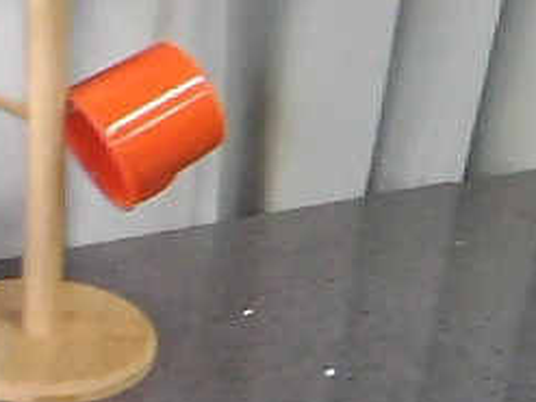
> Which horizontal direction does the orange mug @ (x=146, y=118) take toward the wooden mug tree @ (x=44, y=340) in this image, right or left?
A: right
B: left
B
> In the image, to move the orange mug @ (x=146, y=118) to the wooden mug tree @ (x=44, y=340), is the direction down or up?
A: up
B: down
B
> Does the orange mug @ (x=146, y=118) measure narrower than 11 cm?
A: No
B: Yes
B
